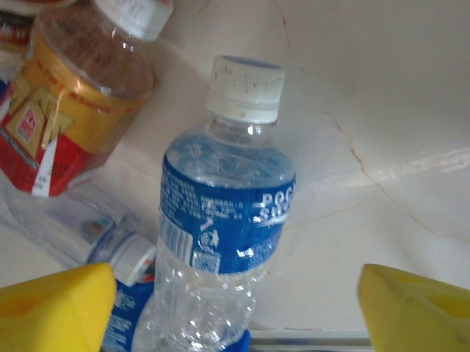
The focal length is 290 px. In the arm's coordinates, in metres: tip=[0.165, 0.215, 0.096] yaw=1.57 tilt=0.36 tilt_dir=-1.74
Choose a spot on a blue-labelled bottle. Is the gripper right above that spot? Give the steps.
Blue-labelled bottle: at (224, 213)
Spot straight below the gripper: (262, 230)
Error right in the image ≈ -0.013 m
Error up in the image ≈ 0.010 m
Image right, in the arm's axes = (cos(yaw), sin(yaw)) = (cos(1.57), sin(1.57)) = (0.001, 1.000)
Image up, in the arm's axes = (-sin(yaw), cos(yaw)) = (-1.000, 0.001)
Move = error right * image right + error up * image up = -0.013 * (0.001, 1.000) + 0.010 * (-1.000, 0.001) = (-0.010, -0.013) m
New position = tip + move = (0.165, 0.215) + (-0.010, -0.013) = (0.155, 0.202) m
Length of the move = sqrt((-0.010)^2 + (-0.013)^2) = 0.016 m
Lined up (within 0.02 m)? 0.016 < 0.02, so yes
